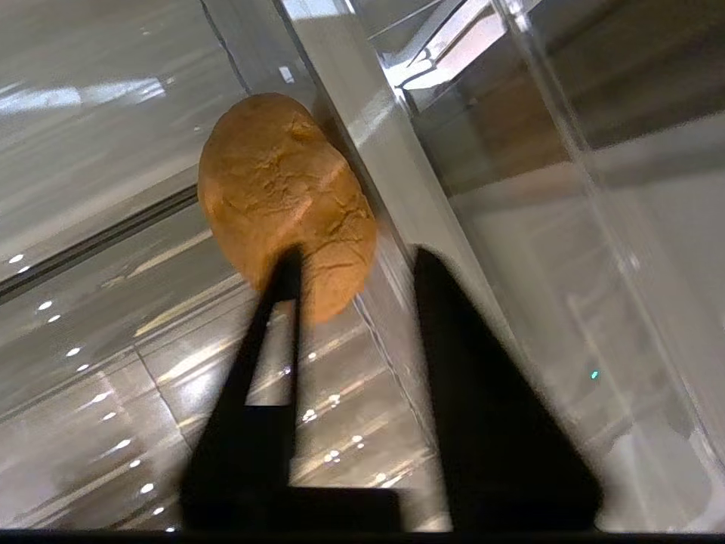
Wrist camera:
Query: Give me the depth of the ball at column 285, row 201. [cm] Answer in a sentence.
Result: The distance between the lens and the ball at column 285, row 201 is 15.0 cm.
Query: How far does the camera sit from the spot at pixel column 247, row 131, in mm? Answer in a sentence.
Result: The camera sees the spot at pixel column 247, row 131 at a depth of 155 mm.
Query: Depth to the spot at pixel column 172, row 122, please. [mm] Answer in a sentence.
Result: From where the picture was taken, the spot at pixel column 172, row 122 is about 214 mm away.
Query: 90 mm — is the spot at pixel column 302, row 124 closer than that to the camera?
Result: No.
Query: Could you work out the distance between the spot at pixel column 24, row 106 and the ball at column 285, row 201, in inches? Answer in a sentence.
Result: The segment joining the spot at pixel column 24, row 106 and the ball at column 285, row 201 has a length of 5.5 in.
